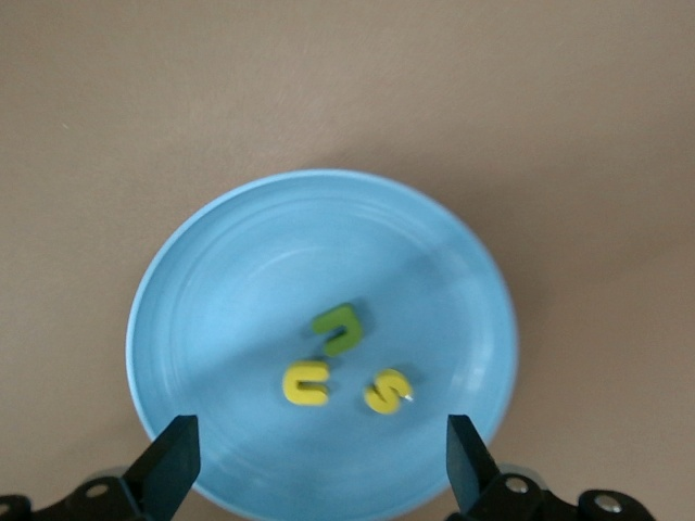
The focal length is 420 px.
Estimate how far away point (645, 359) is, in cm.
25.4
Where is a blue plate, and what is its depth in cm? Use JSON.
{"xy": [295, 244], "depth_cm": 22.1}
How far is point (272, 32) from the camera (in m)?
0.204
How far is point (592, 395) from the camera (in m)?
0.256
